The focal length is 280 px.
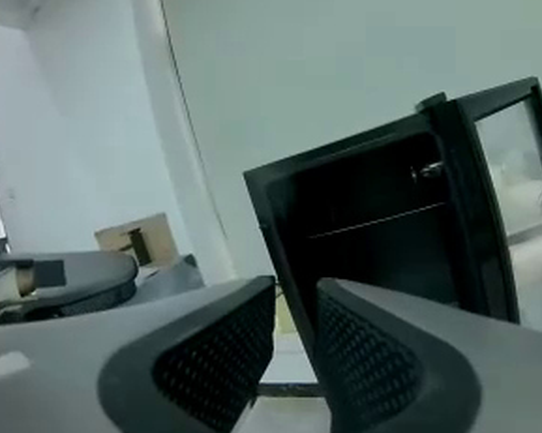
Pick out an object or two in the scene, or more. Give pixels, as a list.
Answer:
- shelf [372,223]

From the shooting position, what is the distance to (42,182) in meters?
1.649

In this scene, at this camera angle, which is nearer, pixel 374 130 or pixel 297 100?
pixel 374 130

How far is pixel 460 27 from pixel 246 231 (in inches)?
46.87

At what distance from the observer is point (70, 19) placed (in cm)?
122.5

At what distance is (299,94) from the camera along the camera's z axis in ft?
3.293

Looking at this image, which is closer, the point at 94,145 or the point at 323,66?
the point at 323,66

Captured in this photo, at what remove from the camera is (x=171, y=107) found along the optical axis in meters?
1.215

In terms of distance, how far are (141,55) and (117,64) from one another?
161mm

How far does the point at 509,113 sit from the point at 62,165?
6.543 feet

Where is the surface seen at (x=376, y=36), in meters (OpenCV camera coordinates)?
(0.369, -0.629, 0.821)

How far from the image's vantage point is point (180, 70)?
3.958ft

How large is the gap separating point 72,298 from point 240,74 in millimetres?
1108

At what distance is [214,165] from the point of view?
4.165 ft

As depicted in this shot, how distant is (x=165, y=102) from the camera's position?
46.75 inches

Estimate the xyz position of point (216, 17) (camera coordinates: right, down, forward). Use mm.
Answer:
(-267, -860, 1051)

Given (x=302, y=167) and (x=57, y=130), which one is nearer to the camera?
(x=302, y=167)

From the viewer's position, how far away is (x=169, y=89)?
1.208 meters
